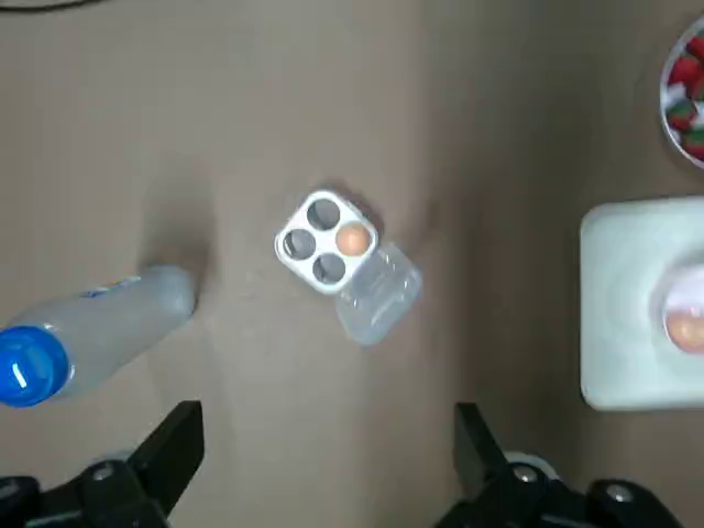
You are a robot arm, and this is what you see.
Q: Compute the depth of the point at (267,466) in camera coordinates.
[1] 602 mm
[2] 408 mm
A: 1
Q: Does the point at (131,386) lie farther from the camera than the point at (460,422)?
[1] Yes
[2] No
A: 1
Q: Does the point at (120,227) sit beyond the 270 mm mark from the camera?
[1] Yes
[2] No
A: 1
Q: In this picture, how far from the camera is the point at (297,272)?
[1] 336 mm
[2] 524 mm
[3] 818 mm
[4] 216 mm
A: 2
